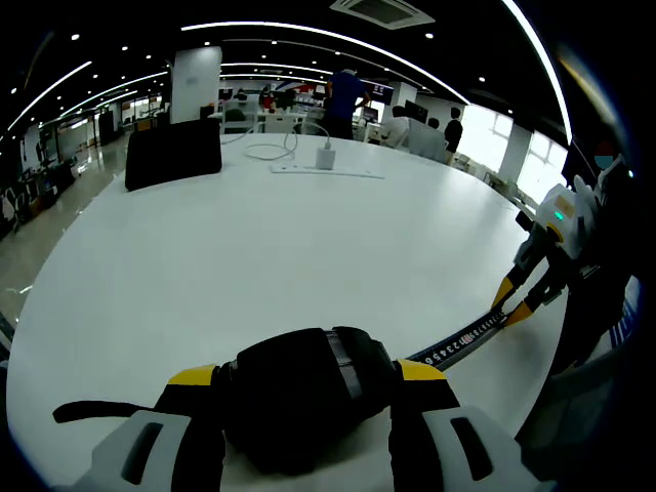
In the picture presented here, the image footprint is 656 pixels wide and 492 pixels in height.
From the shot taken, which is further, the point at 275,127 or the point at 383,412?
the point at 275,127

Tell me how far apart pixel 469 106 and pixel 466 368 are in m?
6.804

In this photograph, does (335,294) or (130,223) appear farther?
(130,223)

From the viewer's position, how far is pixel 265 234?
0.860 feet

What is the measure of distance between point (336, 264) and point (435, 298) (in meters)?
0.121

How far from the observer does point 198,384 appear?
7.4 cm

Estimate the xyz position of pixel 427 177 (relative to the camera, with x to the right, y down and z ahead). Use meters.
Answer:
(0.418, -0.307, 0.703)

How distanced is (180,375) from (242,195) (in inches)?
12.26

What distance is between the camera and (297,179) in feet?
1.381

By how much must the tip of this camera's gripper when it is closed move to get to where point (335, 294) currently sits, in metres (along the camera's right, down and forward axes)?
(0.015, -0.025, 0.091)

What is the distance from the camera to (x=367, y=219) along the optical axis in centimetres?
33.4

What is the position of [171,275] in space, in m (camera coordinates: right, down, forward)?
(-0.147, 0.016, 0.187)

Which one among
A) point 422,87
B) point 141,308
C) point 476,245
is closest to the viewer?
point 141,308

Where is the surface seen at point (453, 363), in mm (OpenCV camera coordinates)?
(126, 95, 156)

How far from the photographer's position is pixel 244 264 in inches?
8.54

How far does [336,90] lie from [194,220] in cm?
276.1

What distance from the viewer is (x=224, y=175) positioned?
0.400 meters

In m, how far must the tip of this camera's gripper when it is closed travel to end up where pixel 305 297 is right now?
0.086

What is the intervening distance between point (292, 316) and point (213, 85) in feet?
18.497

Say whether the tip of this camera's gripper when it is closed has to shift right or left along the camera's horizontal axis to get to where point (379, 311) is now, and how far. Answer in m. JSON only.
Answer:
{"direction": "right", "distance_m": 0.057}

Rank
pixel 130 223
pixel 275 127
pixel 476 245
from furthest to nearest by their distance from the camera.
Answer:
pixel 275 127, pixel 476 245, pixel 130 223

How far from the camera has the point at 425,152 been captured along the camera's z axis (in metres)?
1.360

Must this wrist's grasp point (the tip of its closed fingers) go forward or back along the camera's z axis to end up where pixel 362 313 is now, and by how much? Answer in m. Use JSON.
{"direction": "forward", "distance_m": 0.078}

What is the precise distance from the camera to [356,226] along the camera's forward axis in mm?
311

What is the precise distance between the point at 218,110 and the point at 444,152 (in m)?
4.821

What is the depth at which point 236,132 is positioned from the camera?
7.842 ft
